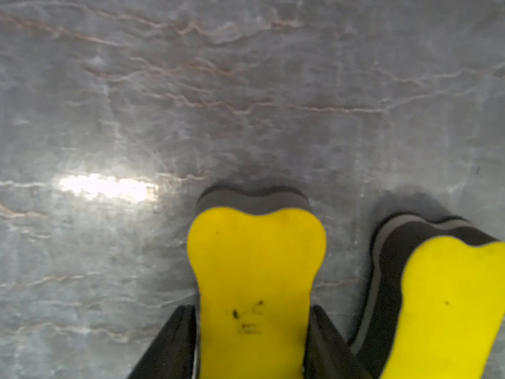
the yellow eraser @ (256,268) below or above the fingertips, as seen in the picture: above
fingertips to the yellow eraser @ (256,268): 1 in
